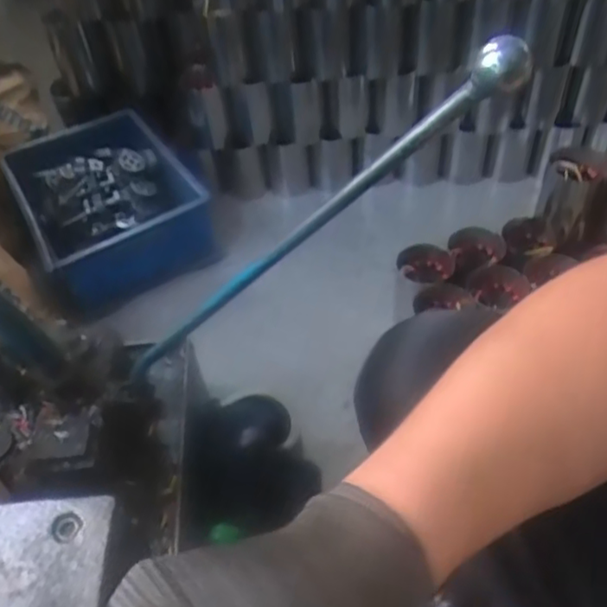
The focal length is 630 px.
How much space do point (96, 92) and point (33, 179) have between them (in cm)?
24.9

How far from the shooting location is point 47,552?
40.7 cm

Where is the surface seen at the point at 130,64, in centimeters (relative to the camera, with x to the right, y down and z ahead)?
(-33.9, -47.0, 123.3)

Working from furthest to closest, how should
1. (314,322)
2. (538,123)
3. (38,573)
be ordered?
(538,123) > (314,322) > (38,573)

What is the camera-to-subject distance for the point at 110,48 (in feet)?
4.010

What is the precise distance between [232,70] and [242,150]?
152 mm

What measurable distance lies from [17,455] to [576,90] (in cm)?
113.7

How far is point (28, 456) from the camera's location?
55.1 centimetres

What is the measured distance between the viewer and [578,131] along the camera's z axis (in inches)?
46.12

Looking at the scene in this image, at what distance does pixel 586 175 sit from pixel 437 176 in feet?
1.047

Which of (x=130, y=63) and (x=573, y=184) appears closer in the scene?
(x=573, y=184)

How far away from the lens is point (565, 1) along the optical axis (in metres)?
1.048

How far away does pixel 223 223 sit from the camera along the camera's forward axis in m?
1.183

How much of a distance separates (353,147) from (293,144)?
0.416ft

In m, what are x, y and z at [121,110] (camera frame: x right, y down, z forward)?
(-0.374, -0.397, 1.289)

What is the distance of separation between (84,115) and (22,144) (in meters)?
0.177

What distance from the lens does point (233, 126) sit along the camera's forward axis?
1175 mm

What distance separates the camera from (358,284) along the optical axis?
1.084m

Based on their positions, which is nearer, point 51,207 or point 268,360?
point 268,360

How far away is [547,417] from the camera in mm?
300

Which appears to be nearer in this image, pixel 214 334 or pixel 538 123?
pixel 214 334

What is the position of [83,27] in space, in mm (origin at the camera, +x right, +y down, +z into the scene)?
(-423, -531, 1206)

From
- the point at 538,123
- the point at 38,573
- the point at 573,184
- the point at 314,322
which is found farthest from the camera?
the point at 538,123
